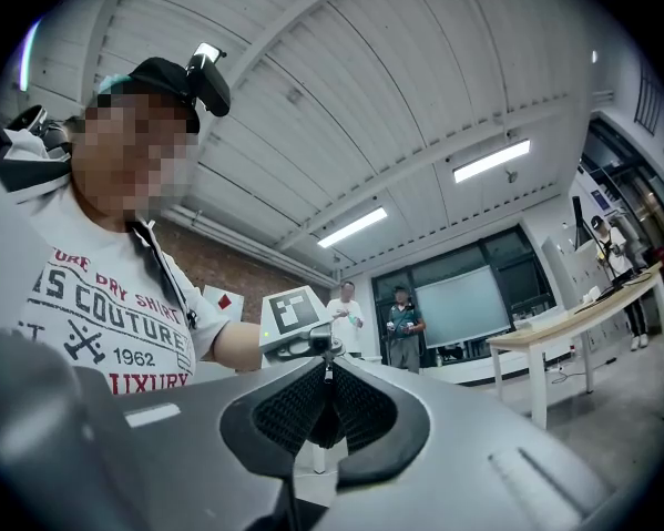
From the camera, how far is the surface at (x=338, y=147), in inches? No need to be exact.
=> Estimated at 69 in.
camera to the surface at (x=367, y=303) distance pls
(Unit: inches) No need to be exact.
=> 150 in or so.
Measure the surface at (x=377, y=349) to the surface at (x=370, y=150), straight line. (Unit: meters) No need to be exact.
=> It comes to 3.53 m.
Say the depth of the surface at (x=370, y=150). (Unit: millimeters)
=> 1768 mm, roughly.
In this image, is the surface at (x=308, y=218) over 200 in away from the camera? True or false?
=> false
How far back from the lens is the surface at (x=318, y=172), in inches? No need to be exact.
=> Somewhere near 80 in.
